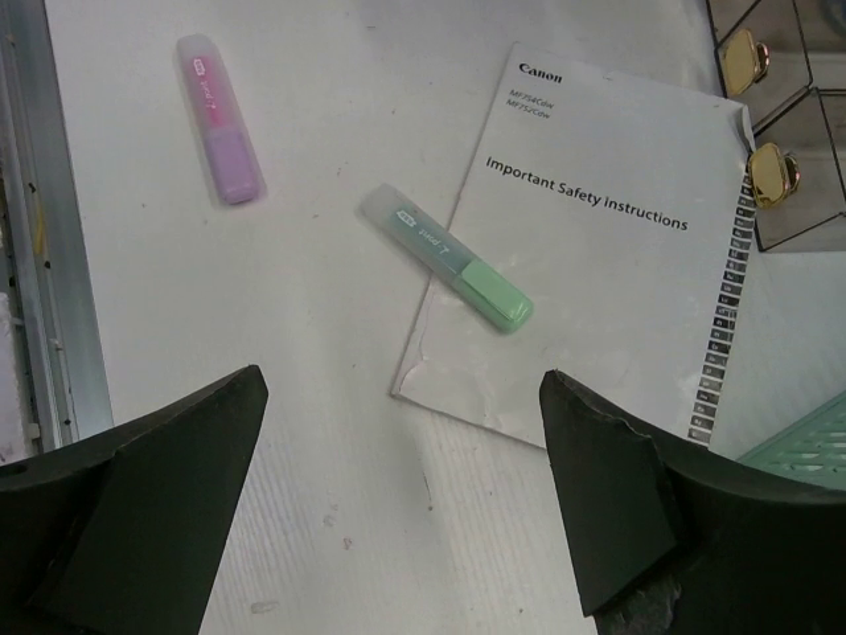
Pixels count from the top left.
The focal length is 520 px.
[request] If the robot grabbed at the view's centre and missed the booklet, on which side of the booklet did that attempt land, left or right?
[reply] left
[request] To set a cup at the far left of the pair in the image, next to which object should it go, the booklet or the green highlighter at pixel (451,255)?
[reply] the green highlighter
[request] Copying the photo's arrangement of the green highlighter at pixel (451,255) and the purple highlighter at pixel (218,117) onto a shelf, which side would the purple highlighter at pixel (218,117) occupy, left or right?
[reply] left
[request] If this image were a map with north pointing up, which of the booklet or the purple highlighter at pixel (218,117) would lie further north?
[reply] the purple highlighter
